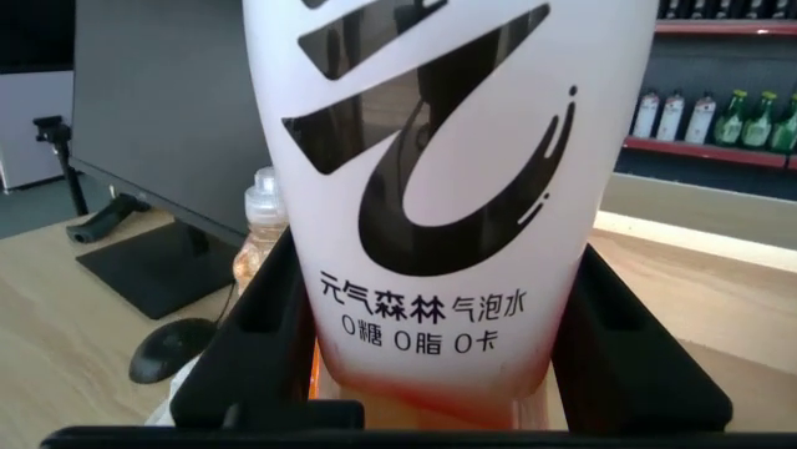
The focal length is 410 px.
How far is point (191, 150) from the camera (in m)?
0.45
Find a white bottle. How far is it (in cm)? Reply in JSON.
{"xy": [649, 101], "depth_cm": 163.3}
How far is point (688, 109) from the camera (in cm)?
164.0
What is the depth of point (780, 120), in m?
1.50
